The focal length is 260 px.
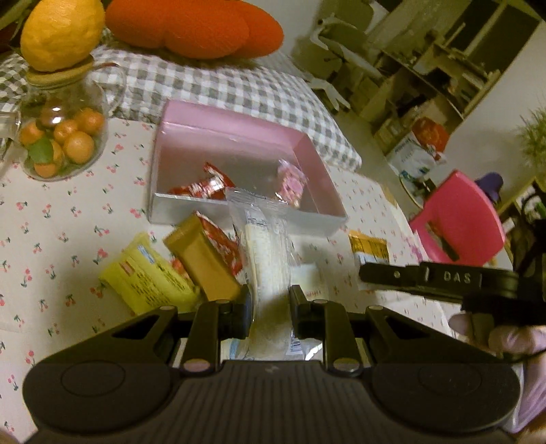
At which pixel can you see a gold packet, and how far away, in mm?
(201, 266), 225 mm

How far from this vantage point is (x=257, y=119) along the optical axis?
1.281 feet

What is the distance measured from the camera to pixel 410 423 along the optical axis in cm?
3.5

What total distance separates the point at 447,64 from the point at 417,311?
2381mm

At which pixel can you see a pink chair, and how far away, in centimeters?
[457,218], 57.7 centimeters

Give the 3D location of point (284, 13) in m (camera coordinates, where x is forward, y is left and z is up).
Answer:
(1.499, -0.113, 1.778)

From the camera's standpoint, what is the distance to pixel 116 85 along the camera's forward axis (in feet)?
0.89

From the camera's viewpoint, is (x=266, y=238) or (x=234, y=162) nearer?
(x=266, y=238)

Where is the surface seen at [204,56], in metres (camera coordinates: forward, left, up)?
(0.333, 0.108, 0.286)

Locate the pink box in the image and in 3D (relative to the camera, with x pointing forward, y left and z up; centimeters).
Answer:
(238, 136), at (40.4, 5.4, 16.0)

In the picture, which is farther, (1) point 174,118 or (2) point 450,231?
(2) point 450,231

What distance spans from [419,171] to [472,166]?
444 mm

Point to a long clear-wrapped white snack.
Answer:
(267,253)

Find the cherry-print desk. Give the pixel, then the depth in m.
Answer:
(61, 238), 0.190 m

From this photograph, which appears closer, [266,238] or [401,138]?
[266,238]

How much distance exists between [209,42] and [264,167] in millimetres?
225

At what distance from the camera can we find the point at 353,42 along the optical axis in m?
1.52

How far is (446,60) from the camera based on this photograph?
4.857ft

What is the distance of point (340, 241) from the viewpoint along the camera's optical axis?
1.233ft

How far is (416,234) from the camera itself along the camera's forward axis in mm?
635

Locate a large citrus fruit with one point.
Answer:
[61,31]

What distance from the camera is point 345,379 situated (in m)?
0.05

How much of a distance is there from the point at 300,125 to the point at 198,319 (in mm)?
434
